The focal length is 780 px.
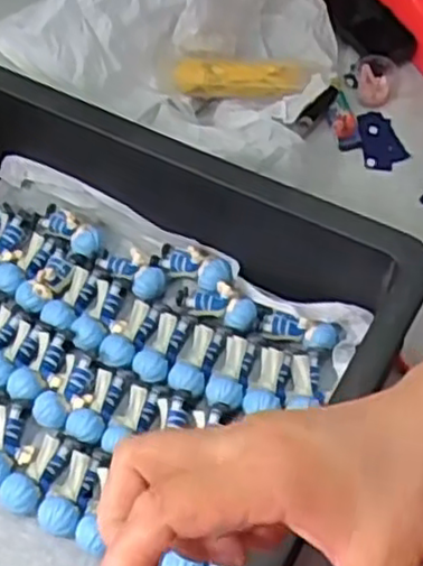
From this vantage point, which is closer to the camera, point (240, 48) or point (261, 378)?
point (261, 378)

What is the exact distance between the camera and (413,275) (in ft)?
1.577

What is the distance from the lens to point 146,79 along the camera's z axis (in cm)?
66.6

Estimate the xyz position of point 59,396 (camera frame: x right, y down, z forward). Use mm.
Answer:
(-107, 80, 549)

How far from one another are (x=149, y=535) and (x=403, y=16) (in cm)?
54.1

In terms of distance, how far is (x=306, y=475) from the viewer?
247 mm

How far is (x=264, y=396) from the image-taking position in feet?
1.785

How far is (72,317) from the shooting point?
23.00 inches

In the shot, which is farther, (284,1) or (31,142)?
(284,1)

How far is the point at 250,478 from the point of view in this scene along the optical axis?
0.808 ft

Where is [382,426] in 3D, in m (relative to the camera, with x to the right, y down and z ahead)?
(0.059, 0.050, 0.269)

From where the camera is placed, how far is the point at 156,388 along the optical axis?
1.807 ft

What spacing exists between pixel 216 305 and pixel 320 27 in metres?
0.274

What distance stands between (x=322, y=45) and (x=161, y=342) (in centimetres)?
30.1

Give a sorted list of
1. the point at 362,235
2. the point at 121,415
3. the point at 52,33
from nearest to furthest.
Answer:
the point at 362,235, the point at 121,415, the point at 52,33

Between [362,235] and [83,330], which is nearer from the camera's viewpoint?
[362,235]

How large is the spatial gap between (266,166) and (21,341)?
0.755 feet

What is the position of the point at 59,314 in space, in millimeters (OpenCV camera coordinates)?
(-114, 24, 585)

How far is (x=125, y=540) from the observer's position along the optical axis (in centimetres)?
24.0

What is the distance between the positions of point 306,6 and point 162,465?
53.4 cm

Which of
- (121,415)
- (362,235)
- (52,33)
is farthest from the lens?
(52,33)

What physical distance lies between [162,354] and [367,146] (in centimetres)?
24.9

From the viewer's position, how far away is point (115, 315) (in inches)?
23.53
